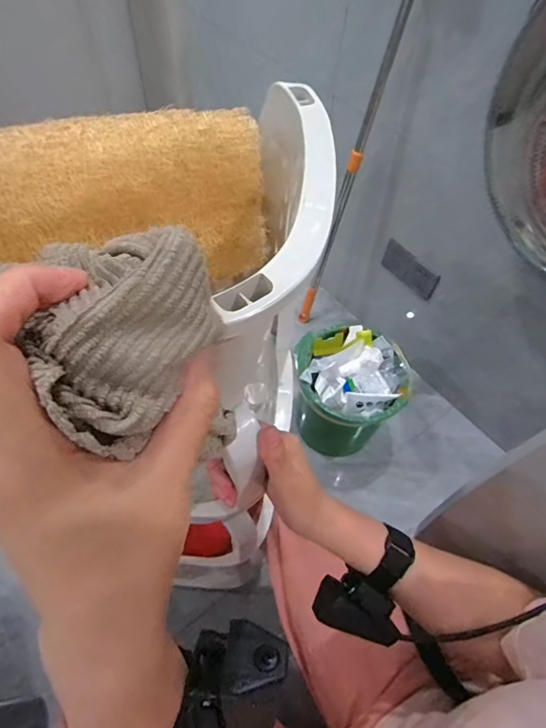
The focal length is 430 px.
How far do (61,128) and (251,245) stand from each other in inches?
5.41

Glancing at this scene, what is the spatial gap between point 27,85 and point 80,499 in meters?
1.632

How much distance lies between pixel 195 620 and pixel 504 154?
1060 millimetres

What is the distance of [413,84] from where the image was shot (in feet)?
2.879

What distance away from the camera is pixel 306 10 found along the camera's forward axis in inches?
37.57

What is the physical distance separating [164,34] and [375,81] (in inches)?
31.70

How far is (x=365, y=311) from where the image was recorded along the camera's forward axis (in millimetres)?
1310

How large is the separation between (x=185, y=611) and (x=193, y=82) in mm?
1480

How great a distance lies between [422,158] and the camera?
931 millimetres

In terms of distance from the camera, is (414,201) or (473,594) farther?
(414,201)

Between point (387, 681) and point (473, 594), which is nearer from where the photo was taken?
point (473, 594)

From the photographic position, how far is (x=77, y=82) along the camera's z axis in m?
1.397

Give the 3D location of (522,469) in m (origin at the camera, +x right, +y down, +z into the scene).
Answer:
(0.199, 0.084, 0.340)

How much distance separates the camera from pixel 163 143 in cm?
25.9

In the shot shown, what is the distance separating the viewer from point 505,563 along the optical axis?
396 mm

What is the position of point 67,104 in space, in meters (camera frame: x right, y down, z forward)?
(-0.674, -0.853, 1.398)

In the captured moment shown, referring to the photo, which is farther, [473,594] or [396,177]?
[396,177]

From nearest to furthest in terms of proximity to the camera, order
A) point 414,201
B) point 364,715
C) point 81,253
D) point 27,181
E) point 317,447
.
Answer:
point 81,253 → point 27,181 → point 364,715 → point 414,201 → point 317,447

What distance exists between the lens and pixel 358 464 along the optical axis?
1153 millimetres

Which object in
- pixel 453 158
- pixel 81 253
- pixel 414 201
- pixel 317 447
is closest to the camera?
pixel 81 253

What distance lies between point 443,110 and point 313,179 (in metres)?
0.819

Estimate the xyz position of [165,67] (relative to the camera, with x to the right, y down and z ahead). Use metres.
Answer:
(-0.355, -0.979, 1.406)

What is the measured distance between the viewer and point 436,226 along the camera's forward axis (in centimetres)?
100.1
